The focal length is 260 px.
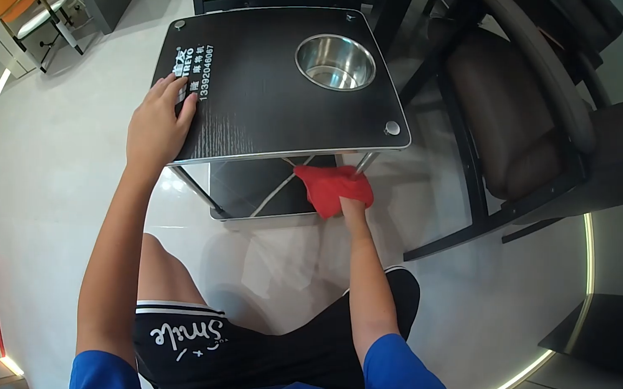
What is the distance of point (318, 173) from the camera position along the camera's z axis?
0.624 m

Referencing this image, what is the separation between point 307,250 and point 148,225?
0.551m

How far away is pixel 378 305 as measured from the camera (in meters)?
0.423

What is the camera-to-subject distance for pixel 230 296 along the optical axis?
727 millimetres

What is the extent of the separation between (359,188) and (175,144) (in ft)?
1.300

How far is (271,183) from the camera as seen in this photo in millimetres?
758

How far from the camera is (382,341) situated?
343 mm

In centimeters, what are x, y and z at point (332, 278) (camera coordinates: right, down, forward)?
(6.9, 27.0, 79.2)

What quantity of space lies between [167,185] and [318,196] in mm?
540

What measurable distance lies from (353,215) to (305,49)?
351 mm

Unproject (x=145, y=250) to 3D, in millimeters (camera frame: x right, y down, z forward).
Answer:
(-317, 112, 412)

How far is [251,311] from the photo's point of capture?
2.384 feet

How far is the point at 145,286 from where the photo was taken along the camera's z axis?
1.217ft

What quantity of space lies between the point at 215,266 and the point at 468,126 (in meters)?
0.797

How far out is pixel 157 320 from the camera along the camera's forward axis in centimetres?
36.2

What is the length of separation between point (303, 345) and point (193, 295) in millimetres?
249

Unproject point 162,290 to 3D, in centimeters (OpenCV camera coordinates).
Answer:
(-27.2, 18.3, 39.3)

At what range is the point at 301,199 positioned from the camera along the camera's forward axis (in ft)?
2.444
